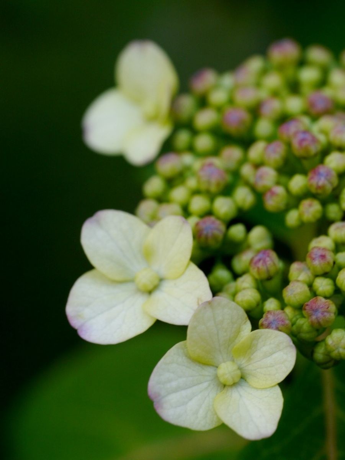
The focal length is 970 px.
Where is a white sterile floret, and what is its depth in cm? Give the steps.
Pixel: (224, 373)
Edges: (149, 396), (294, 349)
Size in the image = √((294 - 149)² + (396 - 349)²) = 152 px
Actual size ≈ 2.4 cm
Distance from the camera = focal length × actual size / size in the image = 970 × 2.4 / 152 = 15.3 cm
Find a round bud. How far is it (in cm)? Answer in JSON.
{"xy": [209, 232], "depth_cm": 17.4}
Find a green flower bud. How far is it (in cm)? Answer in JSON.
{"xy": [275, 321], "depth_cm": 15.6}
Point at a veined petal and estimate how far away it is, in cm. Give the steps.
Pixel: (106, 309)
Edges: (69, 296), (151, 324)
Size in the image = √((151 - 69)² + (324 - 296)²) = 87 px
Actual size ≈ 1.5 cm
Distance from the camera = focal length × actual size / size in the image = 970 × 1.5 / 87 = 16.7 cm
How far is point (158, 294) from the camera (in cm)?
16.9
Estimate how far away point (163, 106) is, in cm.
20.9
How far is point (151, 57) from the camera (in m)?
0.214
